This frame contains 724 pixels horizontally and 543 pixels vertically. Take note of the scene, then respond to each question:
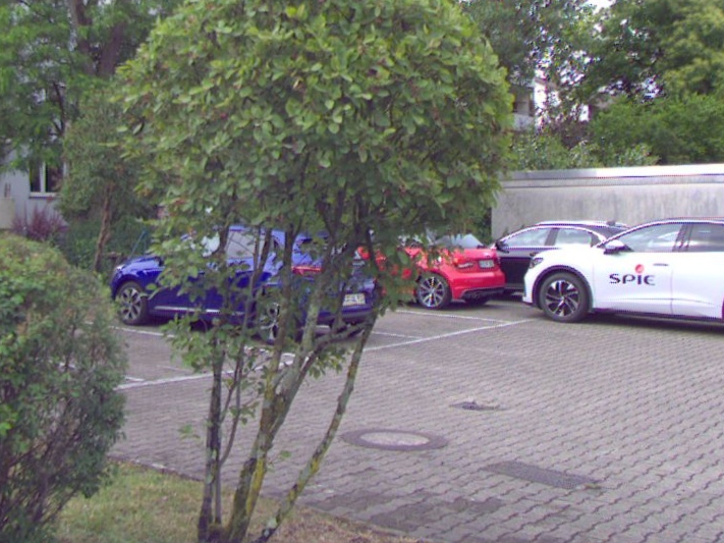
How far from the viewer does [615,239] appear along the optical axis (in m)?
15.5

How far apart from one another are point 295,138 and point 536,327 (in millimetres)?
11483

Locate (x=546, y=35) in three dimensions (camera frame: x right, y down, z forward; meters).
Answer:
(8.24, -10.40, 47.52)

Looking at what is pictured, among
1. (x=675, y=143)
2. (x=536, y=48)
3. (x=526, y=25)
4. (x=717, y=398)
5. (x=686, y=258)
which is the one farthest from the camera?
(x=536, y=48)

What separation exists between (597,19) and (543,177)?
1323 inches

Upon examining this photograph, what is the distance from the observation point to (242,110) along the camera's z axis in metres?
3.79

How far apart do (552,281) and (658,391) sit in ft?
20.6

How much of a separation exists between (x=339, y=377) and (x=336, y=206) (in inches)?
236

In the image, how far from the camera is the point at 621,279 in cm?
1546

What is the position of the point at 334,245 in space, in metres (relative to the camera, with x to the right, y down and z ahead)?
(-0.13, -0.11, 4.39)

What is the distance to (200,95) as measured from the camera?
3.92 meters

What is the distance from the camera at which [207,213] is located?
4.35 metres

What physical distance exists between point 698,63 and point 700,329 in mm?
34449

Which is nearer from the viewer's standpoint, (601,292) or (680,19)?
(601,292)

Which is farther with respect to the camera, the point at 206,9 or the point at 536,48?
the point at 536,48

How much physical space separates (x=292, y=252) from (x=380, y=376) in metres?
5.74

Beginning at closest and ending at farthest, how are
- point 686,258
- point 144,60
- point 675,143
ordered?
point 144,60 < point 686,258 < point 675,143

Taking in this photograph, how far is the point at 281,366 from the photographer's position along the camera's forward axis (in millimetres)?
10734

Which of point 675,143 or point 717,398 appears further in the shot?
point 675,143

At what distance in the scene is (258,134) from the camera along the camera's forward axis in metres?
4.17

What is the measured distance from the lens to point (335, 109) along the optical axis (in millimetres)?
3821

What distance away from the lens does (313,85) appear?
3.90 meters

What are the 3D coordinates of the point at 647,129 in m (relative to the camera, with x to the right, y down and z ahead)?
(10.92, -5.38, 41.60)
